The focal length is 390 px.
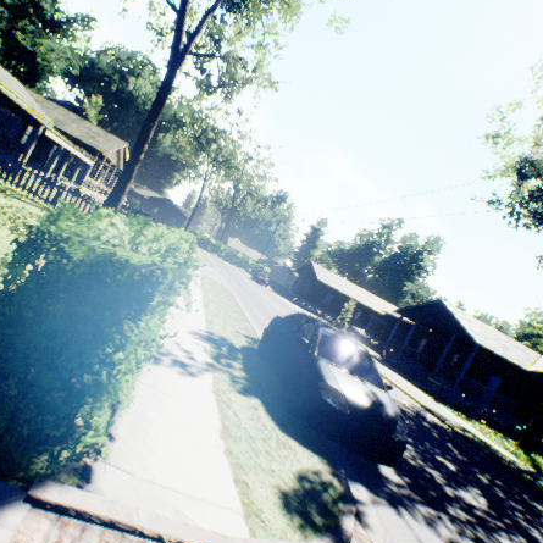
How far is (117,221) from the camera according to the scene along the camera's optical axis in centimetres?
247

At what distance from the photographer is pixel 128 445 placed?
3.40 m

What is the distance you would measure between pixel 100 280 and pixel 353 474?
16.5ft

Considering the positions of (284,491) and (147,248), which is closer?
(147,248)

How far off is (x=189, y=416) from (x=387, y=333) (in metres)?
46.3

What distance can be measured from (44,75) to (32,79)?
417cm

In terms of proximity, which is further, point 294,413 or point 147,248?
point 294,413

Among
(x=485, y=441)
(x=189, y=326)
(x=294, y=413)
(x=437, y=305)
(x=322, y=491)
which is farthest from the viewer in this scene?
(x=437, y=305)

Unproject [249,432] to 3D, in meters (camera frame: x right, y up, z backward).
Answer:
(-0.31, -2.07, -5.05)

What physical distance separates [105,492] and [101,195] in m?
39.9

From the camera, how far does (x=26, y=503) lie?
2.38 meters

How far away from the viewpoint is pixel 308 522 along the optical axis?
3792mm

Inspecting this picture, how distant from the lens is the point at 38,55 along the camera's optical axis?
171ft

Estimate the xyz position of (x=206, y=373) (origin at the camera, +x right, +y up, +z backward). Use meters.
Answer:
(-1.09, -1.68, -6.36)

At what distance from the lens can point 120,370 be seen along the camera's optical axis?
275 centimetres

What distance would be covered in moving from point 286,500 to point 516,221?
25.5 meters

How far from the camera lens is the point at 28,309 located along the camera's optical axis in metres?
2.39

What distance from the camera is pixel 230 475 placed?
151 inches

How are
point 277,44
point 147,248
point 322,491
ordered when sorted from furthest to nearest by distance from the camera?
point 277,44 > point 322,491 > point 147,248

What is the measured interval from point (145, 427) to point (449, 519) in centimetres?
511

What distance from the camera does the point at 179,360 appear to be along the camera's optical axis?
6283 mm

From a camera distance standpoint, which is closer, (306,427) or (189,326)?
(306,427)

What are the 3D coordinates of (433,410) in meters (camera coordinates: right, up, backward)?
(6.96, -6.05, -17.73)
